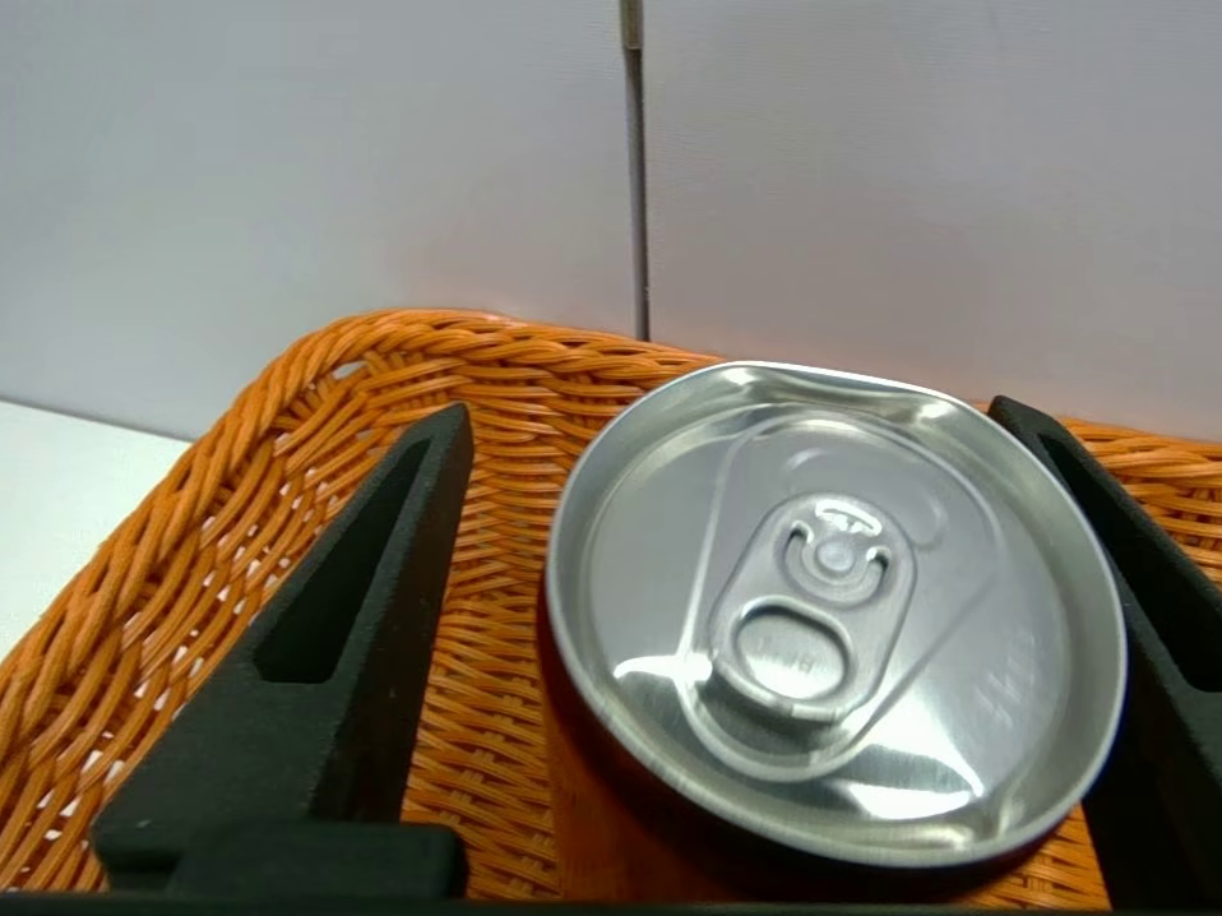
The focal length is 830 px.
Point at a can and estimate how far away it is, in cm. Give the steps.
Location: (836, 613)
Edges: (550, 556), (1124, 677)
Span in pixels = √((1124 - 550)² + (677 - 556)²) = 587 px
Real span ≈ 5.4 cm
Depth = focal length × real span / span in pixels = 830 × 5.4 / 587 = 7.6 cm
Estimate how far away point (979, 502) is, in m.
0.087
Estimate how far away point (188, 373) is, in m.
0.290
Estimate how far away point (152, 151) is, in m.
0.218
